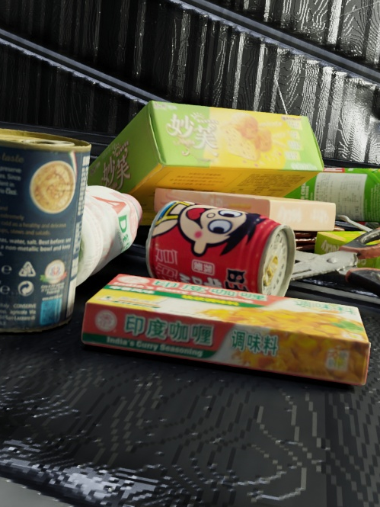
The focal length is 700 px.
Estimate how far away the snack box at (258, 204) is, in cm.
64.0
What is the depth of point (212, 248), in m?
0.48
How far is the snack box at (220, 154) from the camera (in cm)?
75.4
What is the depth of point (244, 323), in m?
0.40
